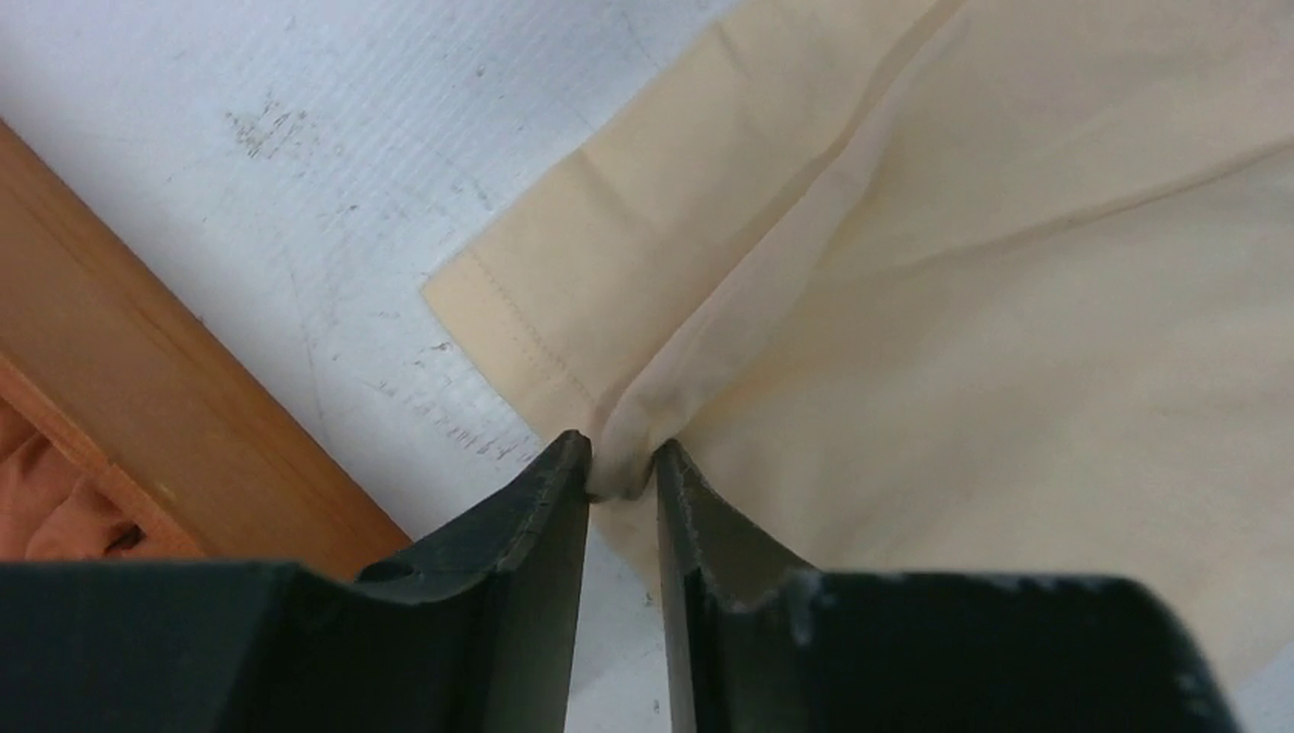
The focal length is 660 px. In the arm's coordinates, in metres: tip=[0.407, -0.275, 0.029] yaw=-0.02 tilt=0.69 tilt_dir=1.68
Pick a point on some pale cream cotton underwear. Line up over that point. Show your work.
Pale cream cotton underwear: at (949, 342)
Going straight down, the gripper lands at: (625, 440)
Gap right in the image ≈ 0.072 m
Gap up in the image ≈ 0.024 m
Image right, in the arm's axes = (cos(yaw), sin(yaw)) = (cos(-0.02), sin(-0.02)) = (1.000, -0.020)
Image up, in the arm's axes = (-sin(yaw), cos(yaw)) = (0.020, 1.000)
Move = gap right × image right + gap up × image up = 0.072 × (1.000, -0.020) + 0.024 × (0.020, 1.000) = (0.072, 0.023) m
Goal = tip + move = (0.407, -0.275) + (0.072, 0.023) = (0.479, -0.252) m
Length of the move = √(0.072² + 0.023²) = 0.076 m
Lined up already (within 0.02 m)? 0.076 ≥ 0.02, so no
